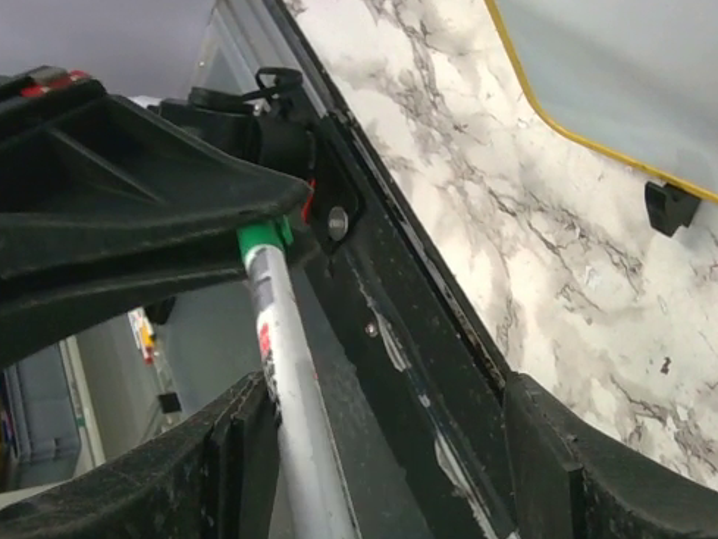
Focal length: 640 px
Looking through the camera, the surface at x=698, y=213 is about 313mm away.
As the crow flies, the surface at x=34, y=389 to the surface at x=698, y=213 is 2234mm.
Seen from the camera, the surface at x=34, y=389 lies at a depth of 2136mm.
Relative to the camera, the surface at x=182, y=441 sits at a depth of 98mm.
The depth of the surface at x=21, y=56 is 742mm.
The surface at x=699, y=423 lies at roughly 313mm from the camera.
